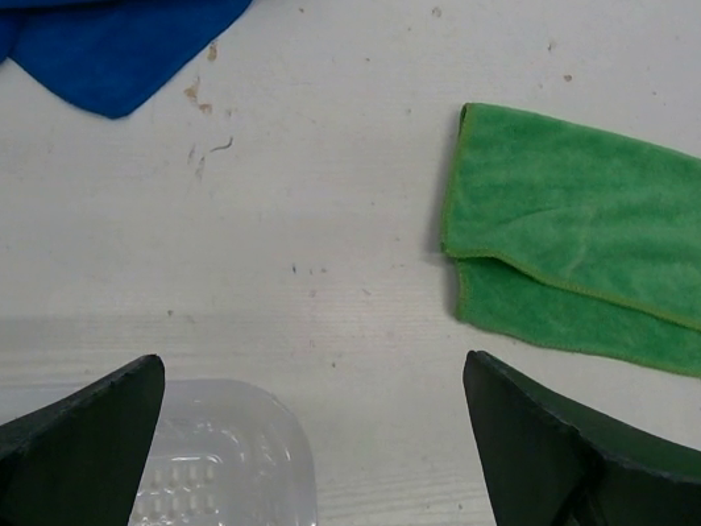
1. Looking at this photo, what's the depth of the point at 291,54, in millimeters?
Around 347 mm.
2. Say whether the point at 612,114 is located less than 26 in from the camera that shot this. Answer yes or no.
Yes
